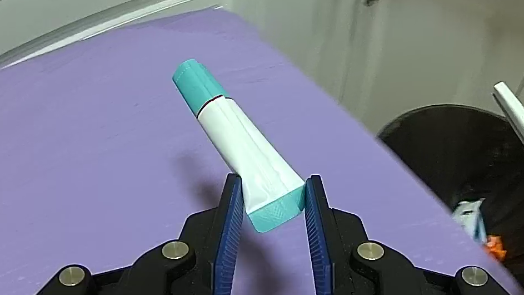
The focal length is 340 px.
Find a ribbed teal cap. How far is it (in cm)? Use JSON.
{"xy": [199, 87], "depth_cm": 15.2}
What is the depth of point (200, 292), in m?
0.067
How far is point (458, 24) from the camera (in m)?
0.501
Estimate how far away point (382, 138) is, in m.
0.372
